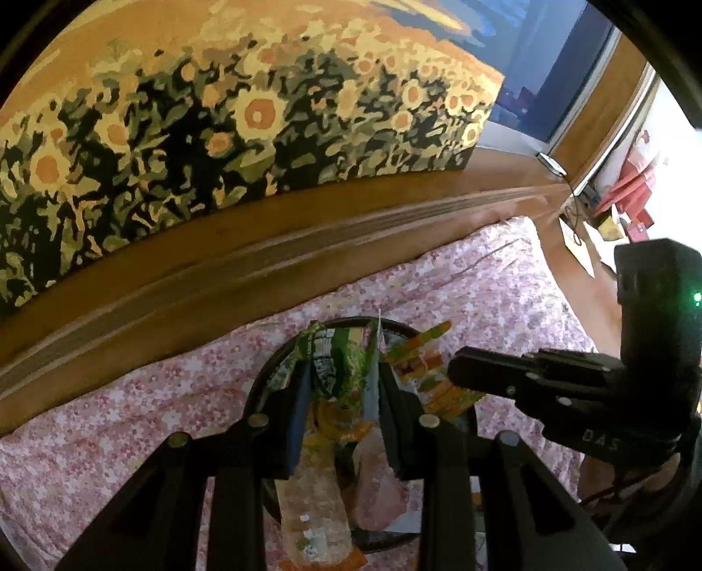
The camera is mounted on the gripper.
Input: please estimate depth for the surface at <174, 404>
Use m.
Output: About 0.142 meters.
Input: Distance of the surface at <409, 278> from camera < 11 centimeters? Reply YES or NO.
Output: NO.
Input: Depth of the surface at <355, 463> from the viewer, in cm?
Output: About 14.7 centimeters.
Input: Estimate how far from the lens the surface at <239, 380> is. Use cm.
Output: About 16.5 centimeters.
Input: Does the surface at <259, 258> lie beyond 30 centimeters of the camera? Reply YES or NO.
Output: NO.
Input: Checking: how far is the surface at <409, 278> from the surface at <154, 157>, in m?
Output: About 0.208 meters.
